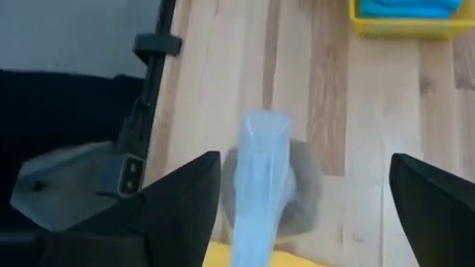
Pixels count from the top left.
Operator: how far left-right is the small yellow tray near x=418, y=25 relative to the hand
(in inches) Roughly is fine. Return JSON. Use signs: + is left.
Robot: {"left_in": -6}
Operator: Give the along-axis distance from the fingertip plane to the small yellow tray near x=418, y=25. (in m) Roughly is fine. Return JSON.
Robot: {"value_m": 0.29}
